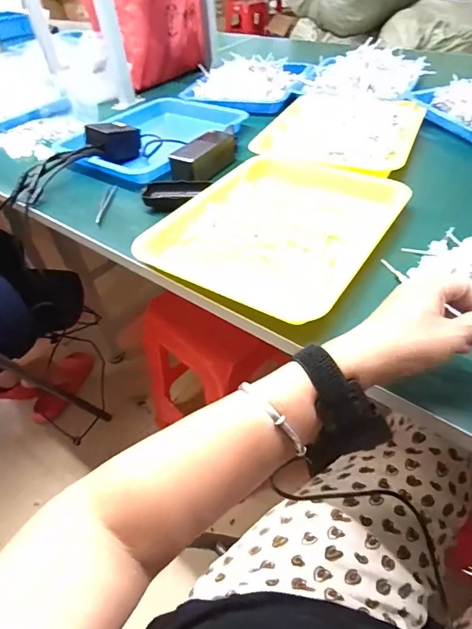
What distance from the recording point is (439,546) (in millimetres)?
482

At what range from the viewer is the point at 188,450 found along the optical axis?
25.8cm

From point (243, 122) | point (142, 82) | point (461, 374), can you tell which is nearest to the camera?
point (461, 374)

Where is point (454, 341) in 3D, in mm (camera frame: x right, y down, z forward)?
(161, 20, 290)

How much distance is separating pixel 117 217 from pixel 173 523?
0.485 metres

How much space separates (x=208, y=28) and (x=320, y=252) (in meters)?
0.953

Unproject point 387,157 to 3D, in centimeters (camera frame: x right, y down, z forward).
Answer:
(25.0, -25.8, 64.7)

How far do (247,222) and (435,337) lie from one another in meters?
0.328

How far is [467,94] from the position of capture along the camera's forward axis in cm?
75.7

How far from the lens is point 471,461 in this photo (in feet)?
1.813

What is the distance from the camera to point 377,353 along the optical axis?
0.914 ft

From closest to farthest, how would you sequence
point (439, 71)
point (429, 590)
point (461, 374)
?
point (461, 374)
point (429, 590)
point (439, 71)

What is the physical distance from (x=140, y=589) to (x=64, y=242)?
0.979 meters

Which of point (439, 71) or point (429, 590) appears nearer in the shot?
point (429, 590)

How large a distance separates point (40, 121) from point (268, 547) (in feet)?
3.321

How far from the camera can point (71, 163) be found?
26.92 inches

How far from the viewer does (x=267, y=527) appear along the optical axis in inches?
18.91

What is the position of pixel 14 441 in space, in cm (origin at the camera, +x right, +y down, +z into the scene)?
(-68.6, 39.4, 121.9)

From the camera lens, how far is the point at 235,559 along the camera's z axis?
1.494 feet

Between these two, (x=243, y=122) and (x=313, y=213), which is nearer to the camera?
(x=313, y=213)

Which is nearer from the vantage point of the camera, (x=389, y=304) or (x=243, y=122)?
(x=389, y=304)

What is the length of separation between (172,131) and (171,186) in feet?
0.988

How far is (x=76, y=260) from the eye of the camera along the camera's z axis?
1128mm
